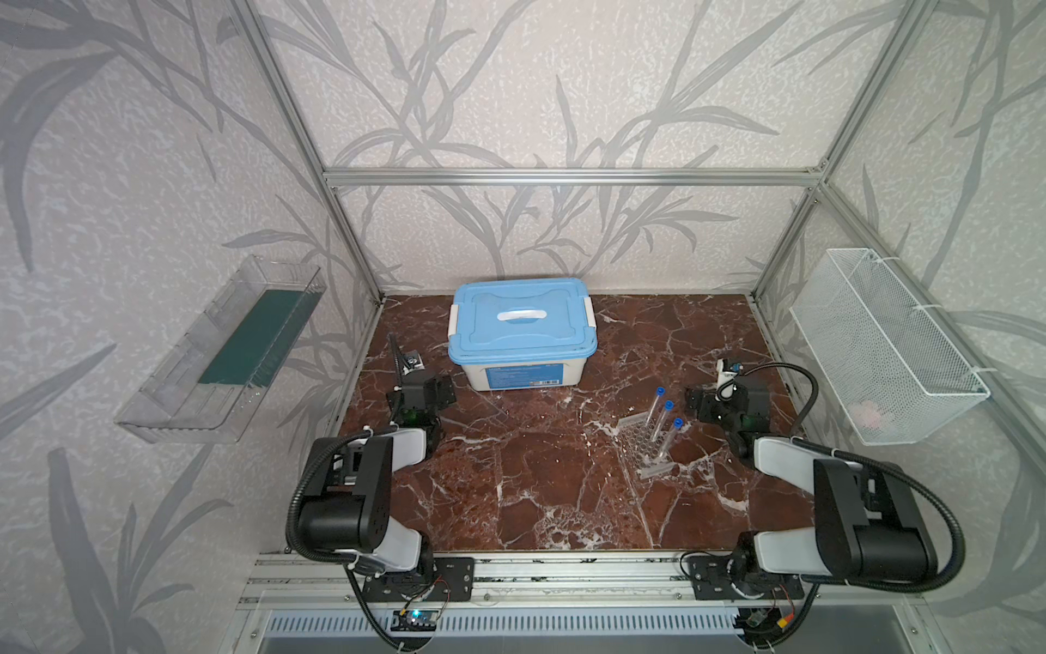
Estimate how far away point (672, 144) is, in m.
0.93
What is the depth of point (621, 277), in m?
1.24
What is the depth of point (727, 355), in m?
1.10
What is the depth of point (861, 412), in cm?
74.1
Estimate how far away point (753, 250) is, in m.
1.17
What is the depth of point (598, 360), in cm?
108.4
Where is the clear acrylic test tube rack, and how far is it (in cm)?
(652, 458), 90.0 cm
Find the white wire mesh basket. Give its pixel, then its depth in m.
(893, 357), 0.647 m
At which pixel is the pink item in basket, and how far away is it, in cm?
(867, 413), 74.0 cm
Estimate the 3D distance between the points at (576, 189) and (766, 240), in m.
0.57
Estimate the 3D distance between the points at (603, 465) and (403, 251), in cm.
80.1
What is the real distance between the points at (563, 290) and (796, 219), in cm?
64.5
